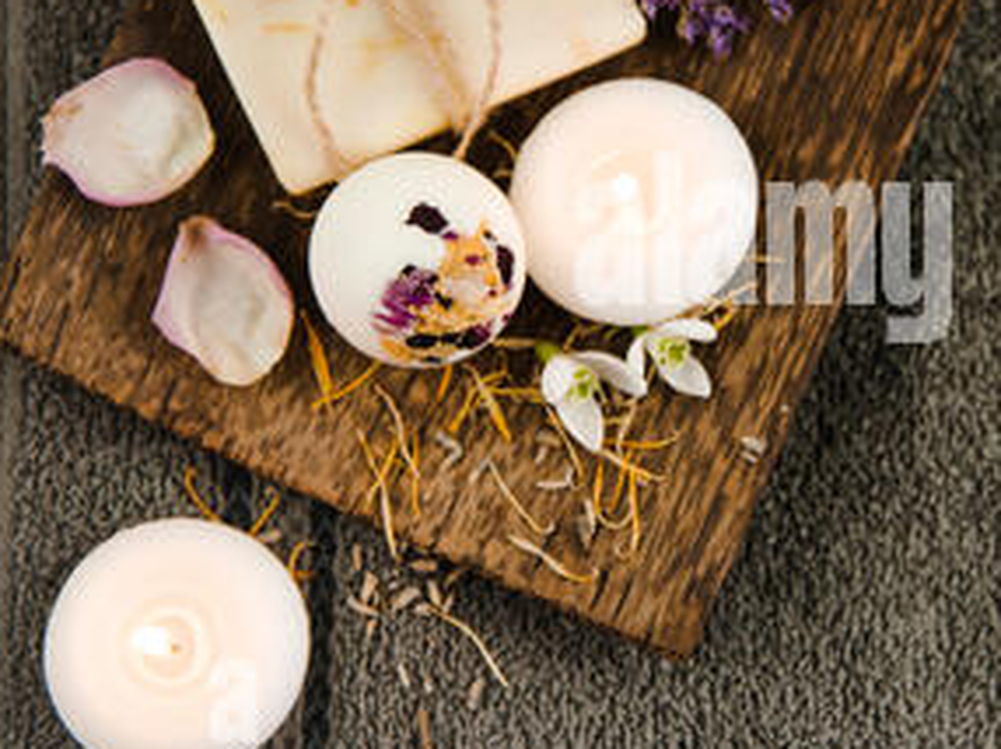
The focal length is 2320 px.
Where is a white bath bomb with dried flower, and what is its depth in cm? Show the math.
Pixel: (418, 260)
Opposite edges: (330, 197), (505, 323)
Apparent span = sqrt((505 - 330)^2 + (323 - 197)^2) = 216 px
Actual span: about 3.2 cm
Distance from the camera = focal length * actual span / apparent span = 2320 * 3.2 / 216 = 34.4 cm
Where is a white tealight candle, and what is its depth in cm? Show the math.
Pixel: (176, 649)
Opposite edges: (68, 726), (285, 572)
Apparent span = sqrt((285 - 68)^2 + (726 - 572)^2) = 266 px
Actual span: about 4.1 cm
Distance from the camera = focal length * actual span / apparent span = 2320 * 4.1 / 266 = 35.8 cm
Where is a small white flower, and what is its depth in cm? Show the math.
Pixel: (586, 390)
Opposite edges: (544, 348), (603, 442)
Apparent span = sqrt((603 - 544)^2 + (442 - 348)^2) = 111 px
Actual span: about 1.8 cm
Distance from the camera = focal length * actual span / apparent span = 2320 * 1.8 / 111 = 37.6 cm
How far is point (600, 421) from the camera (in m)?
0.376
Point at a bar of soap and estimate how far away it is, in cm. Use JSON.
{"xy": [362, 33], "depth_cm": 37.2}
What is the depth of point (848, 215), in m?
0.384
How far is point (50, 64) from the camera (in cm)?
41.0
